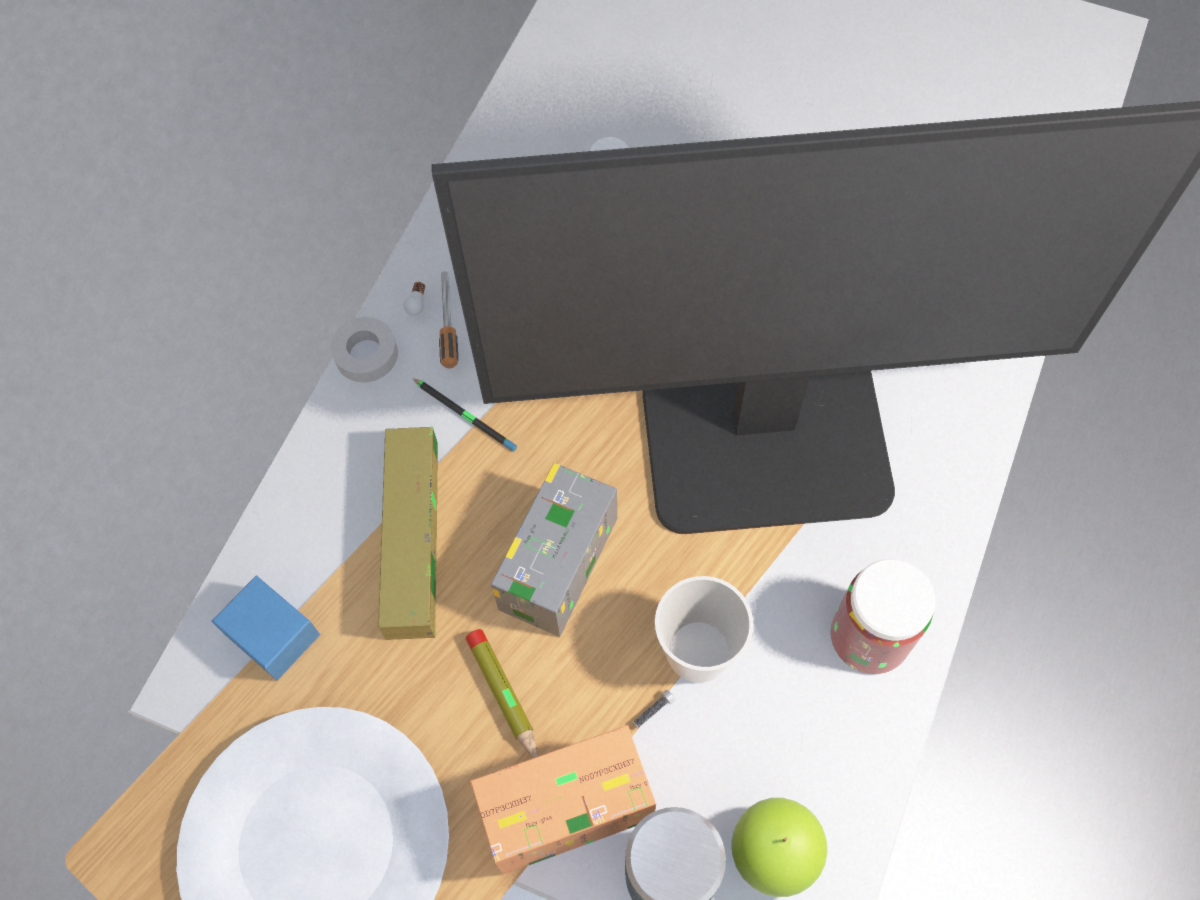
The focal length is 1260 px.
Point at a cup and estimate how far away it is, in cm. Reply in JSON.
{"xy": [703, 627], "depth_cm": 110.6}
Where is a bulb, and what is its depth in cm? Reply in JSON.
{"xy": [415, 300], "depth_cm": 123.7}
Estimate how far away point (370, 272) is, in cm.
206.9
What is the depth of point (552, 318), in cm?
93.9
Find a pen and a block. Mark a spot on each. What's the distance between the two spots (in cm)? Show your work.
Pen: at (466, 415), depth ≈ 119.4 cm
Block: at (266, 627), depth ≈ 107.3 cm
Gap across the image ≈ 24.2 cm
Depth gap = 119.4 - 107.3 = 12.1 cm
Total distance = √(gap across the image² + depth gap²) = √(24.2² + 12.1²) = 27.1 cm
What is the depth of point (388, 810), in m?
1.044
